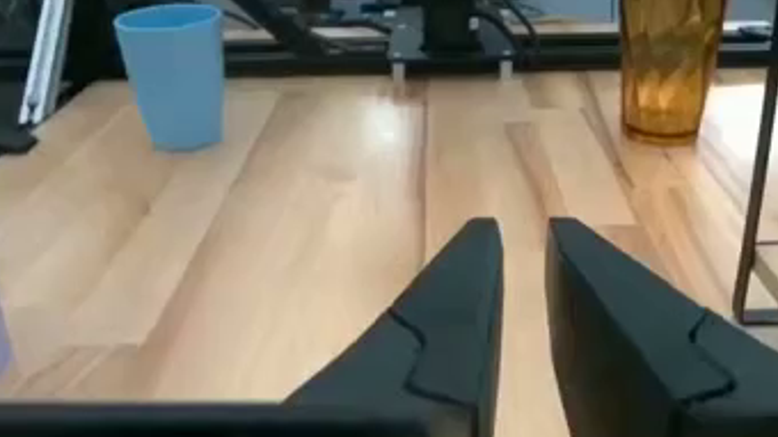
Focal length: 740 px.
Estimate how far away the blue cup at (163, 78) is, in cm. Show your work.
Physical size ≈ 6.7 cm
Edges: (129, 80), (223, 75)
Size in the image = √((223 − 129)² + (80 − 75)²) = 94 px
Distance = focal length × physical size / size in the image = 740 × 6.7 / 94 = 52.7 cm
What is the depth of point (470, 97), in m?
0.67
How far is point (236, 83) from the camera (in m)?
0.70
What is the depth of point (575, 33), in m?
0.80
